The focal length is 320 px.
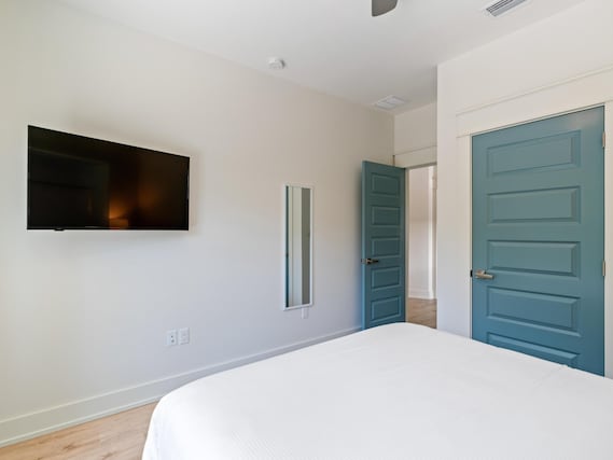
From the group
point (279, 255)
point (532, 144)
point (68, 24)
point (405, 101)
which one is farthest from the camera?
point (405, 101)

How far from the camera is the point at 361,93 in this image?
337 cm

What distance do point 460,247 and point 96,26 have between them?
10.3 ft

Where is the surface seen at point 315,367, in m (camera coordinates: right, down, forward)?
(0.03, 0.57, 1.33)

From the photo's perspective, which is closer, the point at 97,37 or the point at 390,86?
the point at 97,37

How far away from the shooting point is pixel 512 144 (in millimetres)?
2423

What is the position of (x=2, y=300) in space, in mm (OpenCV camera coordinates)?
(-1753, 404, 1748)

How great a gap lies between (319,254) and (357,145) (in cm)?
135

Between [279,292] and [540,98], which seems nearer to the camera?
[540,98]

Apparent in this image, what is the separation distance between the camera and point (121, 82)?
7.07ft

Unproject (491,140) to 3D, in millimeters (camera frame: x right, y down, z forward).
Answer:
(1429, -692, 2528)

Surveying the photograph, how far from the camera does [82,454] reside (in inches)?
67.5

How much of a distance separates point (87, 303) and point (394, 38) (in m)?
2.87

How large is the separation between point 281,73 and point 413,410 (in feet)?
9.26

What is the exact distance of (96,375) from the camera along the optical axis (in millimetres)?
2051

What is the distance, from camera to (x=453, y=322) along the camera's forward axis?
275cm

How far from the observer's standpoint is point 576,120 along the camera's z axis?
214 centimetres

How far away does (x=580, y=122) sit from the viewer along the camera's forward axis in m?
2.13

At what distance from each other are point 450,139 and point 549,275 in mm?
1279

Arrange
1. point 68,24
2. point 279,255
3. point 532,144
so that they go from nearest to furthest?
point 68,24 < point 532,144 < point 279,255

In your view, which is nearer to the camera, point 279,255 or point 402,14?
point 402,14

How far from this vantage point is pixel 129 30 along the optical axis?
2.20 metres

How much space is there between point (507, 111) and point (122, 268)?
3016 mm
